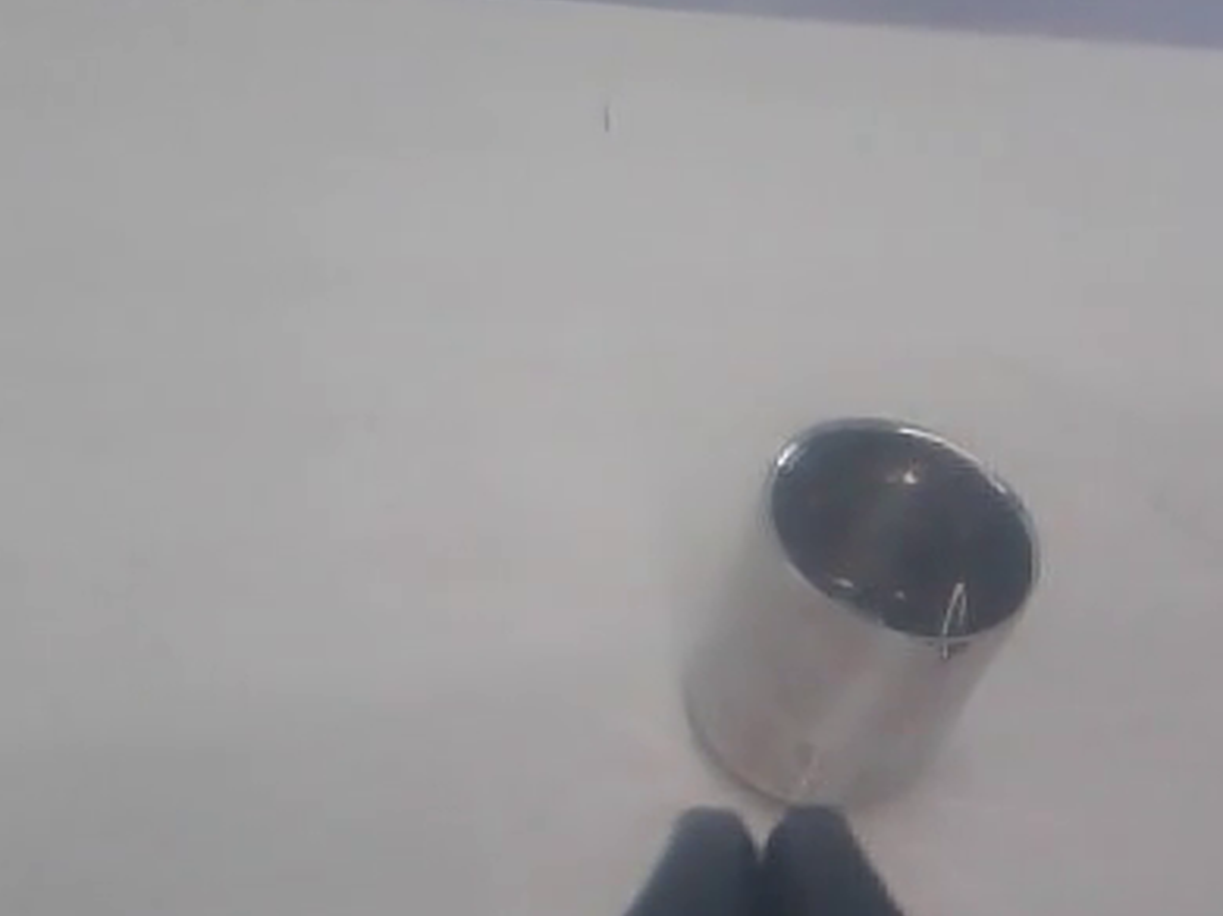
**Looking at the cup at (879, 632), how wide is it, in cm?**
approximately 6.2 centimeters

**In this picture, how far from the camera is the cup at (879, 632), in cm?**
approximately 33.4 centimeters

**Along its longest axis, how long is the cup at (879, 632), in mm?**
approximately 96 millimeters

